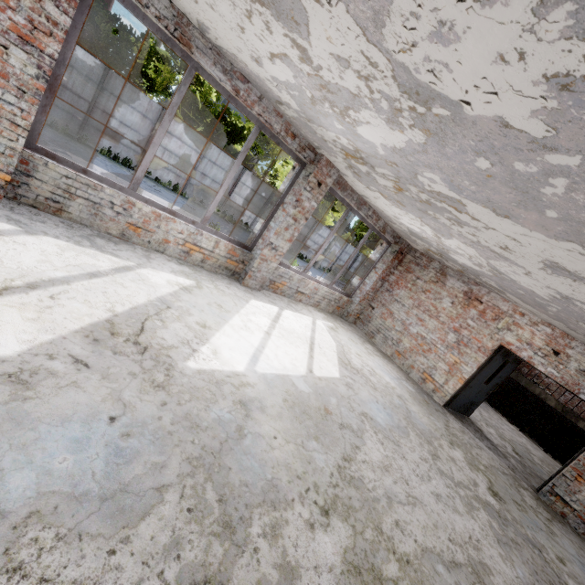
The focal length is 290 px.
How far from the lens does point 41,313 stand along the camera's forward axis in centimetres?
257

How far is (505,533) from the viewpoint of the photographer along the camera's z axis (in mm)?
4117

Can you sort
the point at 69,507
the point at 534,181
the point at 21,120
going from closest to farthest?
the point at 69,507, the point at 534,181, the point at 21,120

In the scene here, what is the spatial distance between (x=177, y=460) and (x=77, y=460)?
2.10 ft

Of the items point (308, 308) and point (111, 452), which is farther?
point (308, 308)

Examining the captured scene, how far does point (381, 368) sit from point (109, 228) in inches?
261

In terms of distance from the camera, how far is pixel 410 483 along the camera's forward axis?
12.3ft

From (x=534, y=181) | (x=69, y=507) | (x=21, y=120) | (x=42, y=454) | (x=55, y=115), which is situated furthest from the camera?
(x=55, y=115)

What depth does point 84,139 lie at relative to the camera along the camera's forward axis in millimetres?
15133

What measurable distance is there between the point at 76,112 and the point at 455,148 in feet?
60.8

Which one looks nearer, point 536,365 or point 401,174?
point 401,174

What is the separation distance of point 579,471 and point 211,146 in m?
21.1

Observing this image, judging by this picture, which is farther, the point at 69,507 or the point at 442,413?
the point at 442,413

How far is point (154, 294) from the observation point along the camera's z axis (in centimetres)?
397

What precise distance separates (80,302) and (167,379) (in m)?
1.24

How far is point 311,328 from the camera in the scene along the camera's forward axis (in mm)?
6852

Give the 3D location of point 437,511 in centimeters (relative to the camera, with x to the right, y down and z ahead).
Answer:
(178, 268, 359)

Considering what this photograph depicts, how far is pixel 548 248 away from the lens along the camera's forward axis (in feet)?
10.6

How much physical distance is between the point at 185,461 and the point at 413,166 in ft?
12.6

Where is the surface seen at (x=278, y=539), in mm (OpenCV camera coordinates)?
(-102, 1785, 2111)

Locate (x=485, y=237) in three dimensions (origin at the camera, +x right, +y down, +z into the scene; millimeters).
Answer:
(2778, -795, 4203)

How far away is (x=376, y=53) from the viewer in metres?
2.12

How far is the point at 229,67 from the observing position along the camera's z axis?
4328 mm
